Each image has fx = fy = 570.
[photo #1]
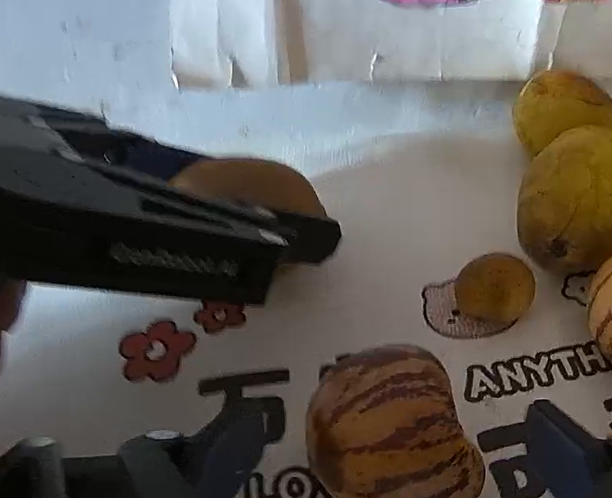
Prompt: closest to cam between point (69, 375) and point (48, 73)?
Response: Point (69, 375)

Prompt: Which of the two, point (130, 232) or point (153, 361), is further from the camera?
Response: Point (153, 361)

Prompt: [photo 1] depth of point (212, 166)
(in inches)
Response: 8.6 in

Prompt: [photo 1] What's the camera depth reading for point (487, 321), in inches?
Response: 8.2 in

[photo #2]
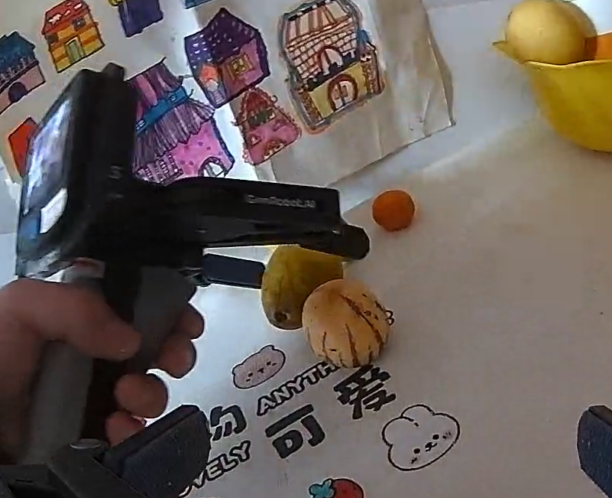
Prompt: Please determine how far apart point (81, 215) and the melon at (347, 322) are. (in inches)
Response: 6.2 in

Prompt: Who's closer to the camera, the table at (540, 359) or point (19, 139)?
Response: The table at (540, 359)

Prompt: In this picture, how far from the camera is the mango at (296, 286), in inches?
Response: 14.2 in

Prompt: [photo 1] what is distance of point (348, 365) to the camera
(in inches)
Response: 6.0 in

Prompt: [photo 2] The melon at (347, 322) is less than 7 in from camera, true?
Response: No

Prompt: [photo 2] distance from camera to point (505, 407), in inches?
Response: 10.6 in

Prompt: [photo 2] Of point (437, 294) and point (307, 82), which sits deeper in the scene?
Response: Point (307, 82)

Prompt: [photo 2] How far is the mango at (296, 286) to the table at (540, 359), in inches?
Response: 6.1 in

